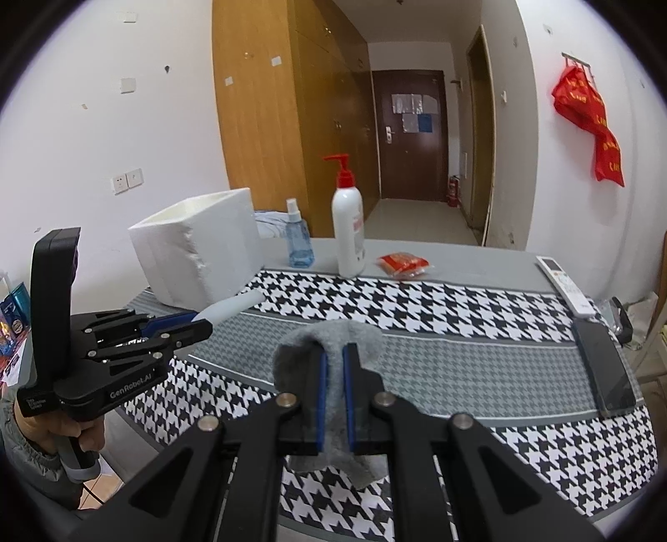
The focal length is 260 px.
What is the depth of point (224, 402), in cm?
23.7
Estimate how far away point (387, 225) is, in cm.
274.1
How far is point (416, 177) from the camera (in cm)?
342.1
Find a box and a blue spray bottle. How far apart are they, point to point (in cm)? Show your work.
Box: pixel (198, 251), depth ≈ 32.2 cm
Blue spray bottle: pixel (302, 257), depth ≈ 47.2 cm
Offset in the image plane ≈ 13.2 cm
Depth offset = 47.2 - 32.2 = 15.0 cm
Total distance = √(offset in the image plane² + depth offset²) = √(13.2² + 15.0²) = 20.0 cm
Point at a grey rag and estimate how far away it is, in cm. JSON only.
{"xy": [362, 469], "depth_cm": 9.9}
